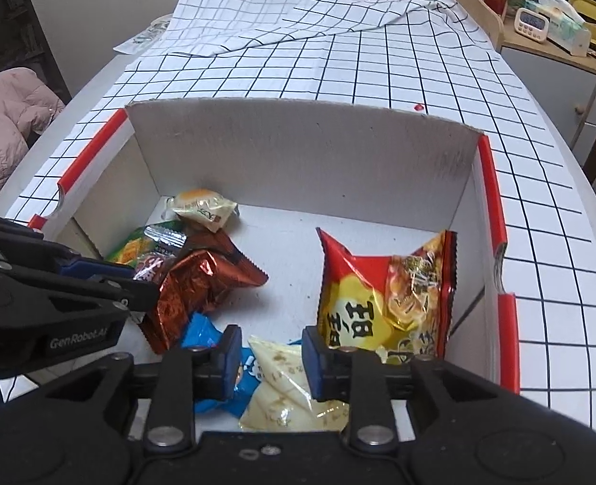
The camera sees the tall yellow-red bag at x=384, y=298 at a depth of 19 centimeters.
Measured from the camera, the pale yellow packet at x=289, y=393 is 16 centimeters away.
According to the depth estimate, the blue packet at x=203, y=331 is 22 centimeters from the camera.
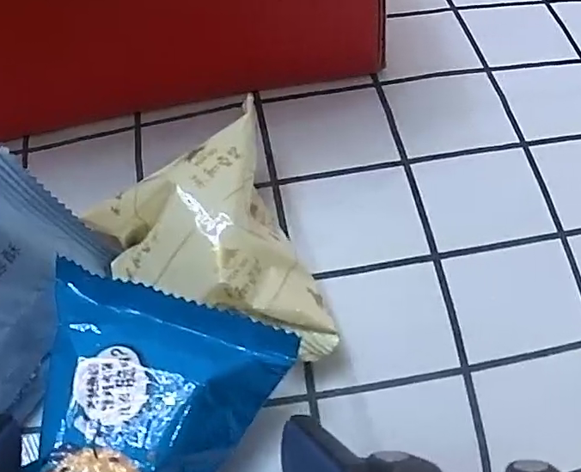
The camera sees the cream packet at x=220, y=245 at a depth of 17 centimeters.
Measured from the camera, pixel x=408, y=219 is 21 centimeters away.
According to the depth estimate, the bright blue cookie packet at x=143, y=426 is 14 centimeters from the camera.
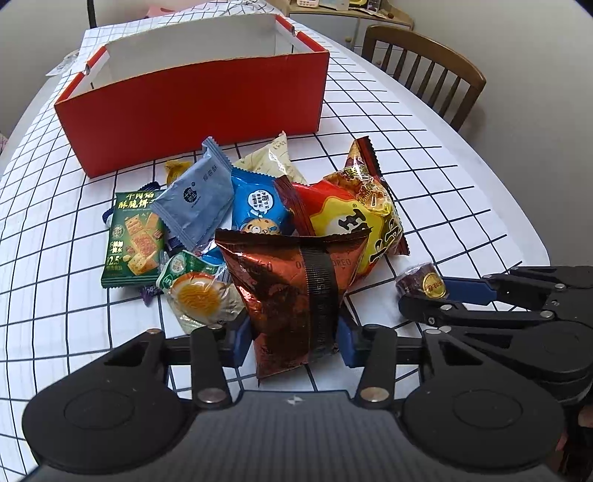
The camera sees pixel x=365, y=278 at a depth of 22 centimeters.
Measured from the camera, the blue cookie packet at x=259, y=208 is 20 centimeters away.
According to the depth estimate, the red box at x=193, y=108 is 23 centimeters from the camera.
